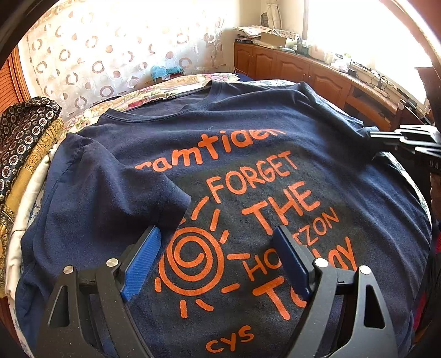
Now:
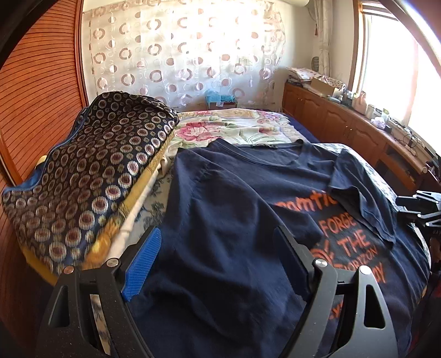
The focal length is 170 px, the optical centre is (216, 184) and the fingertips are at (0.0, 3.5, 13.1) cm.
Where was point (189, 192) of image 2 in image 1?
[57, 178]
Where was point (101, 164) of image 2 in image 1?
out of view
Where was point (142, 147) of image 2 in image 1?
[15, 149]
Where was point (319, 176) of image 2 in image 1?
[224, 115]
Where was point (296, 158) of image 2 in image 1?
[197, 101]
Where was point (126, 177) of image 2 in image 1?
[0, 183]
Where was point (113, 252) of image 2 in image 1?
[11, 251]
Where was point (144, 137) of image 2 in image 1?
[19, 139]
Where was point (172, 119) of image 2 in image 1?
[51, 109]
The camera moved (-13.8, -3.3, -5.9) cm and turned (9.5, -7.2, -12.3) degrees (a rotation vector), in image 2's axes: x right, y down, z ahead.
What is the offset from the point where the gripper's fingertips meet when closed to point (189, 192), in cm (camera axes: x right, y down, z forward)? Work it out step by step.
Match in image 1: (57, 178)
Lens distortion: too large to triangulate
Depth ≈ 22.7 cm
Right of the camera = (x - centre x) · depth / focal length = (189 - 216) · 22.7 / 170 = -3.6 cm
Down from the camera = (y - centre y) · depth / focal length = (192 - 184) · 22.7 / 170 = 1.1 cm
From the fingertips = (right, down, depth) - fingertips = (-3.6, 1.1, 22.7) - (0.0, 3.5, 13.1) = (-3.6, -2.4, 9.6) cm
Would closing now pinch that exact spot? no
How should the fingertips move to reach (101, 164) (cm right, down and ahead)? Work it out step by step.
Match in image 1: out of view, so can't triangulate
Depth ≈ 15.5 cm
Right of the camera ≈ -12.5 cm
Down from the camera ≈ -2.2 cm
From the fingertips = (right, down, depth) - fingertips = (-12.5, -2.2, 15.5) - (0.0, 3.5, 13.1) = (-12.5, -5.7, 2.4) cm
Would closing now pinch that exact spot? no
